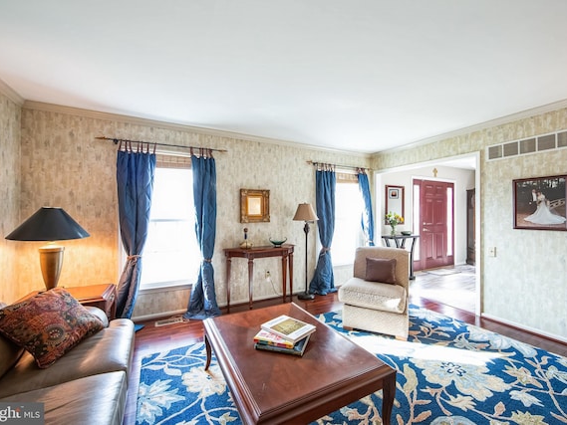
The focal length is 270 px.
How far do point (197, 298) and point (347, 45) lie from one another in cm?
329

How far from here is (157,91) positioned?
259 centimetres

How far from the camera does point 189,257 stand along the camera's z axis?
12.1ft

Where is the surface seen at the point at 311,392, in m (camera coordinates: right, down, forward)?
(0.14, 0.91, 1.33)

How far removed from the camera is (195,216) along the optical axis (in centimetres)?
357

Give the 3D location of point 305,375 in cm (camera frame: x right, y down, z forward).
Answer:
(12, 90, 147)

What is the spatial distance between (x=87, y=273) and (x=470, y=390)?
3.87 metres

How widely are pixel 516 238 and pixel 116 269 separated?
4751 millimetres

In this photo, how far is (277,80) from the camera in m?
2.33

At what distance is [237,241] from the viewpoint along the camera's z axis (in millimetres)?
3927

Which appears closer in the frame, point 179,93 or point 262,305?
point 179,93

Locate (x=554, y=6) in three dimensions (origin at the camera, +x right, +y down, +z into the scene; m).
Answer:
(1.51, -1.15, 1.43)

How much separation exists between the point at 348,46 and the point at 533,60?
4.72ft

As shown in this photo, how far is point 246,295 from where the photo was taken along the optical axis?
13.1 feet

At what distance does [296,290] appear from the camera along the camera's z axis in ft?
14.5

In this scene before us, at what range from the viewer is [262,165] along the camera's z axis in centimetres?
409

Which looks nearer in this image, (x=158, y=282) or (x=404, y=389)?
(x=404, y=389)

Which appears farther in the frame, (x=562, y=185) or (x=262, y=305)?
(x=262, y=305)

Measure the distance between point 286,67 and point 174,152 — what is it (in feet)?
6.65

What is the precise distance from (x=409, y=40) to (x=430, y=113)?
5.09 ft

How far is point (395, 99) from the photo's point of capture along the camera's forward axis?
2.65m

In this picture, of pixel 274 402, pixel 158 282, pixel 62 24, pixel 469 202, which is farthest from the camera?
pixel 469 202

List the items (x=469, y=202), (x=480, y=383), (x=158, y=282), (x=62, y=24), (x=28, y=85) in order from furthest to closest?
(x=469, y=202) → (x=158, y=282) → (x=28, y=85) → (x=480, y=383) → (x=62, y=24)
